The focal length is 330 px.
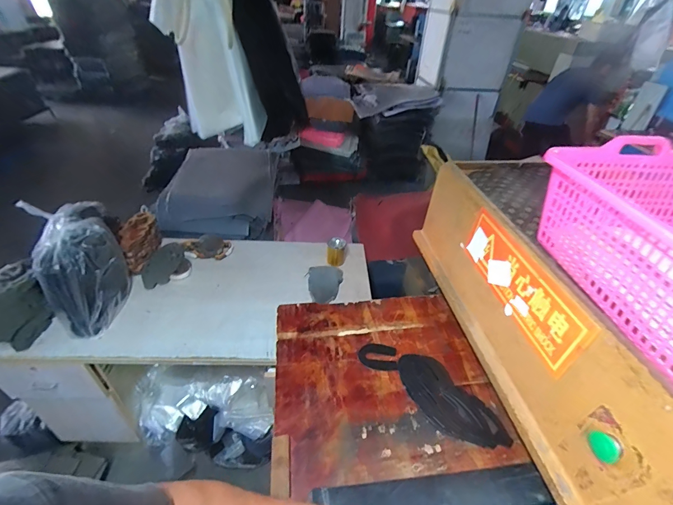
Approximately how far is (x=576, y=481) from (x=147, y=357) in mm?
1022

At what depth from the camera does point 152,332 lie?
102.4 centimetres

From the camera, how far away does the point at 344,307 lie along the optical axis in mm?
952

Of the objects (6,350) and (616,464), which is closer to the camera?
(616,464)

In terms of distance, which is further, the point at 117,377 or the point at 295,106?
the point at 117,377

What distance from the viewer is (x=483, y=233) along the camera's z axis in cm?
74.3

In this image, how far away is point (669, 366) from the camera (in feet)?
1.333

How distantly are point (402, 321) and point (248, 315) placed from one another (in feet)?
1.611

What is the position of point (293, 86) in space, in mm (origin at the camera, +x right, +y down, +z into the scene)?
(-110, -422, 848)

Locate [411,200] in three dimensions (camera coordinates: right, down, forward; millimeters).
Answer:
(464, -325, 2068)

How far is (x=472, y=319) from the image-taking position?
79.3cm

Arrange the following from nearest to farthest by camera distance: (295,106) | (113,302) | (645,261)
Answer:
(645,261) → (295,106) → (113,302)

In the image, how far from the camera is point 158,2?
2.132 feet

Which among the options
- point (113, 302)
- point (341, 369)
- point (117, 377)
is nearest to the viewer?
point (341, 369)

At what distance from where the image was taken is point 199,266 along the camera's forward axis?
1.239 m

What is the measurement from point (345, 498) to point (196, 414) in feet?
2.762

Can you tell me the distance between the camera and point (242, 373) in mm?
1259

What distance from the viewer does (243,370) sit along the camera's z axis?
4.139 feet

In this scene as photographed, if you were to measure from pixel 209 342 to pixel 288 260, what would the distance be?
41.6 cm

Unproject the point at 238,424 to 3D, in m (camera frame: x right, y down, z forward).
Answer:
(-0.374, 0.655, 1.268)

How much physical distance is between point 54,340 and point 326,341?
2.680 ft

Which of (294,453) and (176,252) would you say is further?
(176,252)

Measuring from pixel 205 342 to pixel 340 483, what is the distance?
56.9 centimetres
